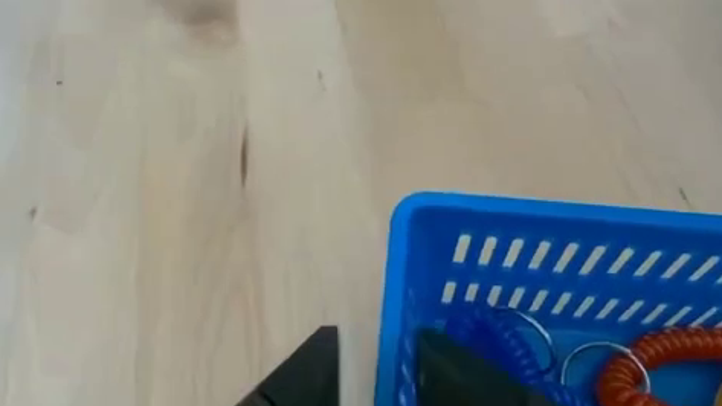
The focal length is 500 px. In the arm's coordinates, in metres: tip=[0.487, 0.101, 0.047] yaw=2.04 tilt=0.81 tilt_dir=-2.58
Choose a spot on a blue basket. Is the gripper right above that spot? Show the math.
Blue basket: at (617, 273)
Where the gripper would land: (383, 348)
Error right in the image ≈ 0.066 m
Error up in the image ≈ 0.026 m
Image right, in the arm's axes = (cos(yaw), sin(yaw)) = (cos(2.04), sin(2.04)) = (-0.452, 0.892)
Image up, in the arm's axes = (-sin(yaw), cos(yaw)) = (-0.892, -0.452)
Move = error right × image right + error up × image up = 0.066 × (-0.452, 0.892) + 0.026 × (-0.892, -0.452) = (-0.053, 0.047) m
Goal = tip + move = (0.487, 0.101) + (-0.053, 0.047) = (0.434, 0.148) m
Distance to move = √((-0.053)² + 0.047²) = 0.071 m
Lined up (within 0.02 m)? 0.071 ≥ 0.02, so no
